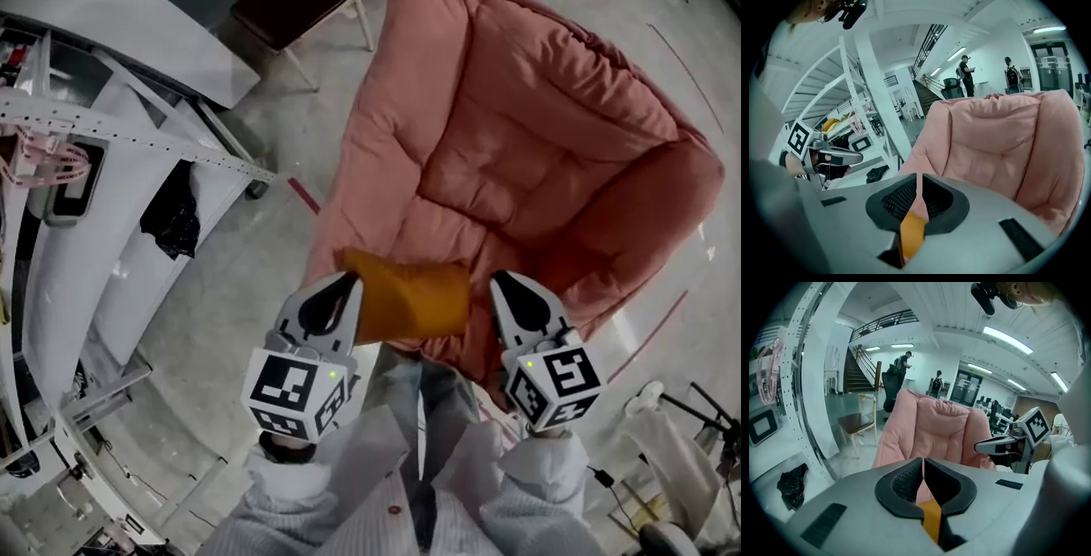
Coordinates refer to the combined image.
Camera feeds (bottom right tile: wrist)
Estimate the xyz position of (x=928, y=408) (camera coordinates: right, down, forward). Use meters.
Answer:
(0.032, -0.059, 0.467)

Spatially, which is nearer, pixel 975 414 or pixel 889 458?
pixel 889 458

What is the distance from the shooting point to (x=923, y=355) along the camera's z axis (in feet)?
10.26

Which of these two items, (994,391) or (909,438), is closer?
(909,438)

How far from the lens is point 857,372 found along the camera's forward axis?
2.72 m

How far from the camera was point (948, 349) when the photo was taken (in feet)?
9.00

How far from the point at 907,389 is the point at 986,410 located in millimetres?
4226

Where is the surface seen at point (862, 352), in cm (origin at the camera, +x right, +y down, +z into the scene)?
(-306.5, -337.9, 284.3)

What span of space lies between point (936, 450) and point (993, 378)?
5330 millimetres

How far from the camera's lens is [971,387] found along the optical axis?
385.5 cm

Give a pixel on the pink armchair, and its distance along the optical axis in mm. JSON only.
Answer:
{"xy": [936, 426], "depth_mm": 481}

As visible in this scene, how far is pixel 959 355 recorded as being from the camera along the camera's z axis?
2.71 meters

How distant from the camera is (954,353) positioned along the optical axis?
2739mm

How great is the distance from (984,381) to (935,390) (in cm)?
341.8

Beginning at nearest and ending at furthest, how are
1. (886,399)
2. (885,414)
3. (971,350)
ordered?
1. (886,399)
2. (885,414)
3. (971,350)

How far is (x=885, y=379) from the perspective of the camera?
1157 millimetres

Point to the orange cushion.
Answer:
[931,519]

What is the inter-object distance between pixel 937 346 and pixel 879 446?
3.93 m

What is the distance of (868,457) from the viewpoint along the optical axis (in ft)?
2.75
